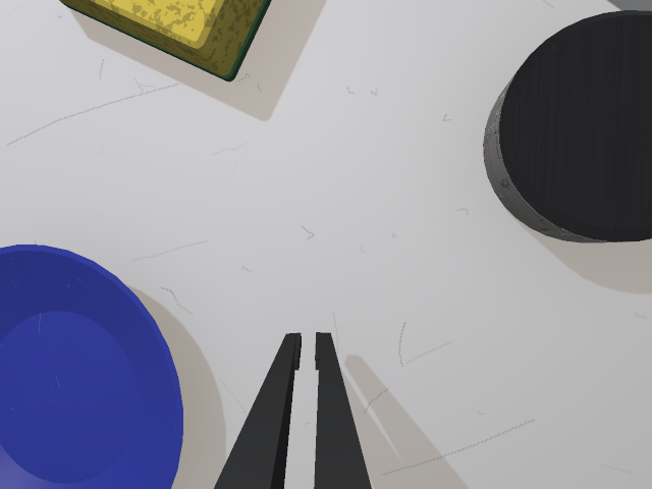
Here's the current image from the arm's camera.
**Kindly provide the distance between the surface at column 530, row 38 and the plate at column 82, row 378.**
27.6 centimetres.

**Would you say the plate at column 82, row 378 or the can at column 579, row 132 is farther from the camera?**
The plate.

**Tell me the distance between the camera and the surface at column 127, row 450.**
20.5 centimetres.

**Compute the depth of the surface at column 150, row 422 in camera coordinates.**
19.9 centimetres.

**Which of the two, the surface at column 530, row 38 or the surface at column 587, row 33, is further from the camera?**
The surface at column 530, row 38.

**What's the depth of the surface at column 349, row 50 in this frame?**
19.3 centimetres.

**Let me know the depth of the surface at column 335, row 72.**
19.5 centimetres.

